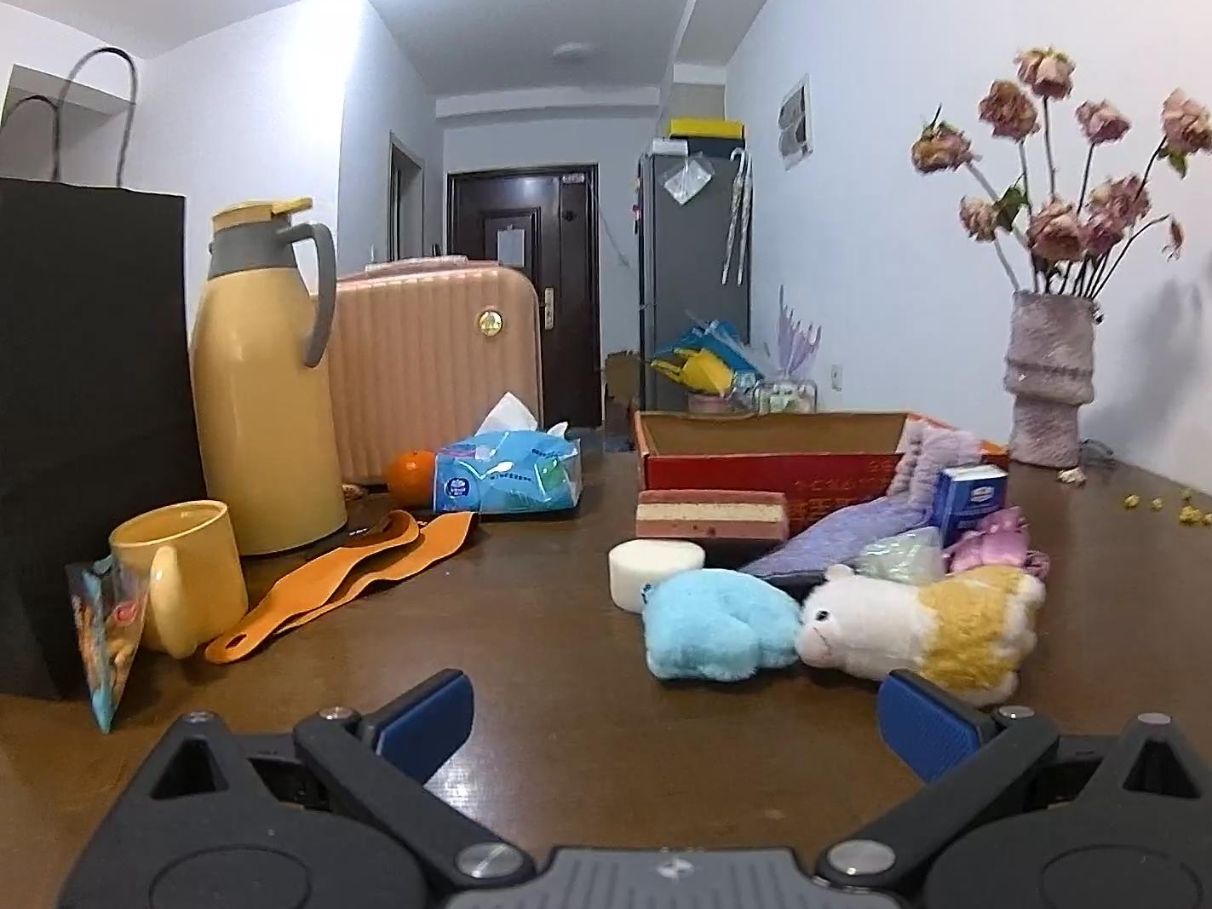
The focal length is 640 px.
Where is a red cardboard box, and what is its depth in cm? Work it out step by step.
Position in the image: (830, 459)
Opposite edges: (640, 472), (892, 473)
Apparent size = √((892 − 640)² + (473 − 472)²) = 252 px
Real size ≈ 20.7 cm
Depth = focal length × real size / apparent size = 640 × 20.7 / 252 = 52.6 cm
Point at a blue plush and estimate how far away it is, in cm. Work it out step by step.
Position in the image: (712, 624)
Opposite edges: (643, 622), (798, 628)
Apparent size = √((798 − 643)² + (628 − 622)²) = 155 px
Real size ≈ 8.0 cm
Depth = focal length × real size / apparent size = 640 × 8.0 / 155 = 33.0 cm
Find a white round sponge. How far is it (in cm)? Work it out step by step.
Position in the image: (640, 562)
Opposite edges: (610, 592), (680, 541)
Apparent size = √((680 − 610)² + (592 − 541)²) = 87 px
Real size ≈ 5.8 cm
Depth = focal length × real size / apparent size = 640 × 5.8 / 87 = 42.7 cm
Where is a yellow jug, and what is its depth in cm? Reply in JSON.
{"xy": [262, 394], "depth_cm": 44.7}
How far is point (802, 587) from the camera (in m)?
0.411
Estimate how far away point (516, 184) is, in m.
4.345
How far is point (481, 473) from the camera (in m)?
0.555
